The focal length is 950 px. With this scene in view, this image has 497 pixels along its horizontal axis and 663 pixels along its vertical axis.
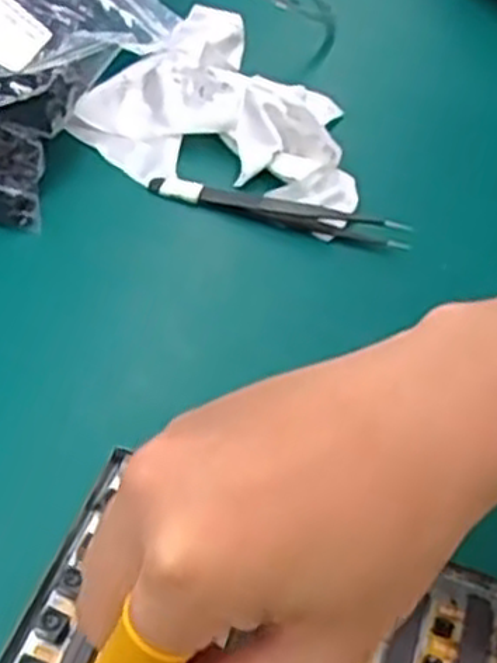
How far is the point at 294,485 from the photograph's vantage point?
221 mm

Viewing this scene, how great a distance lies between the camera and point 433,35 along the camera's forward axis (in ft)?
2.09

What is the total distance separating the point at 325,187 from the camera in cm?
46.7

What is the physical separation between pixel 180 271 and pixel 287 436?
206 millimetres

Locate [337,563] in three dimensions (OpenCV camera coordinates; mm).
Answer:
(20, 52, 219)

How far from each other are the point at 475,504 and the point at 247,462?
5.8cm

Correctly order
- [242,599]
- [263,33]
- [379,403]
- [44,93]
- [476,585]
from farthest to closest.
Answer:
[263,33] → [44,93] → [476,585] → [379,403] → [242,599]

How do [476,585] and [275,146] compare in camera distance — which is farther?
[275,146]

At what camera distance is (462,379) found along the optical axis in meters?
0.24

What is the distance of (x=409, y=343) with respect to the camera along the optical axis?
25.4cm

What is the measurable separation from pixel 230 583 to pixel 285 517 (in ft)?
0.06

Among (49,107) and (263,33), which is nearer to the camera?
(49,107)

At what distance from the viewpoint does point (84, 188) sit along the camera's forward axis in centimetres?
46.8

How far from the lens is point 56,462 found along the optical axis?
0.36m

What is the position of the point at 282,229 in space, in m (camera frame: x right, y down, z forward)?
(0.016, -0.050, 0.463)

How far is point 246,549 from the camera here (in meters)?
0.21

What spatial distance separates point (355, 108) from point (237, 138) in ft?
0.47

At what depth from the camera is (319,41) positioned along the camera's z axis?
61.0 cm

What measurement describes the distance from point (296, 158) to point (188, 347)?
0.476 ft

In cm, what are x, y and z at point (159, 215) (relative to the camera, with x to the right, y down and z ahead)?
(-4.3, -5.6, 45.8)

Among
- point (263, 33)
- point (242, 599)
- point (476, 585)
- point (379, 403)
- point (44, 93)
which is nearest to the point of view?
point (242, 599)

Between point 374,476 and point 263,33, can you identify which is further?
point 263,33

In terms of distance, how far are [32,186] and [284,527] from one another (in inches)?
11.03
